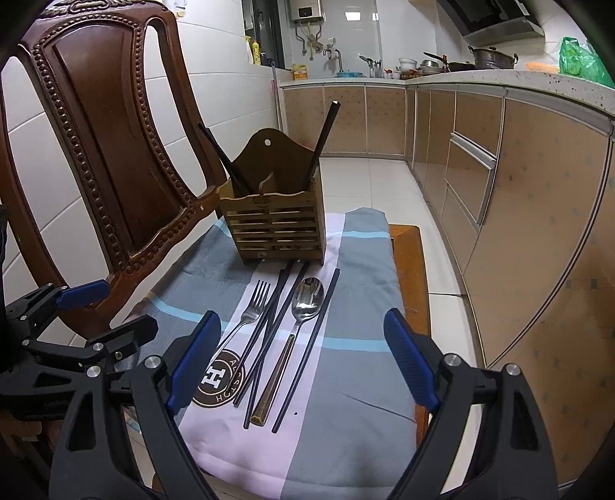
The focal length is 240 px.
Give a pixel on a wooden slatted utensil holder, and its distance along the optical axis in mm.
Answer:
(275,227), 330 mm

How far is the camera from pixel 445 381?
6.3 cm

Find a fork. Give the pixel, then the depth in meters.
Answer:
(246, 319), 0.296 meters

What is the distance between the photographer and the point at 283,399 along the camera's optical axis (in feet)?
0.66

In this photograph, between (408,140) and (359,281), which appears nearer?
(359,281)

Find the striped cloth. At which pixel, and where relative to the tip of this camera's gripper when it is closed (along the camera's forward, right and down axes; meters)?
(357, 384), offset (0.073, 0.051, 0.096)

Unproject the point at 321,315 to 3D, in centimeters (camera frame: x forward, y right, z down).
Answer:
(28.2, 2.1, 8.1)

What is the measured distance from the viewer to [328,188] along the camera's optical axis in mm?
1603

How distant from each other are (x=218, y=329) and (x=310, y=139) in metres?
2.28

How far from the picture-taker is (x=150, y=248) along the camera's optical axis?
30.4 cm

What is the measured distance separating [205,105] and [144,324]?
45.72 inches

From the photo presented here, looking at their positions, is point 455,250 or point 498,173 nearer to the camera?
point 498,173

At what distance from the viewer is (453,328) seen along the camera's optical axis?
657mm

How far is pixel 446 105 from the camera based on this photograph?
31.78 inches

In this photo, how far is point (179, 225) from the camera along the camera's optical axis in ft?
1.18

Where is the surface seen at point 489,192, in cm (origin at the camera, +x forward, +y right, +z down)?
(54.5, 56.9, -17.6)

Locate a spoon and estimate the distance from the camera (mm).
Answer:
(304, 311), 285 mm

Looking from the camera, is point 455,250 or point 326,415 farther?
point 455,250

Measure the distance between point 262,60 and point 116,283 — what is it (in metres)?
1.91

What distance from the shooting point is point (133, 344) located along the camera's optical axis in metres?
0.10

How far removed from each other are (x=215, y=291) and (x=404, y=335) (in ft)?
1.03
